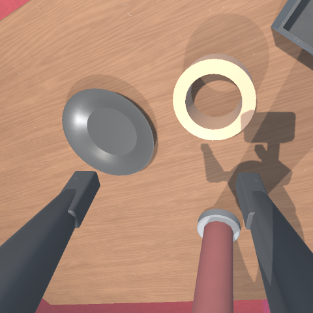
Question: How far is the plate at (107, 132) in front of your fingers, counting only the direction they point? Roughly is fine. Tell me briefly.
Answer: About 28 centimeters along the axis.

Question: Side of the plate with respect to the end effector: left or right? Answer in a sentence.
Answer: That's left.

Question: Please say distance from gripper finger tip until the roll of tape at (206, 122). Roughly is fine. Tell me briefly.
Answer: 24 centimeters away.

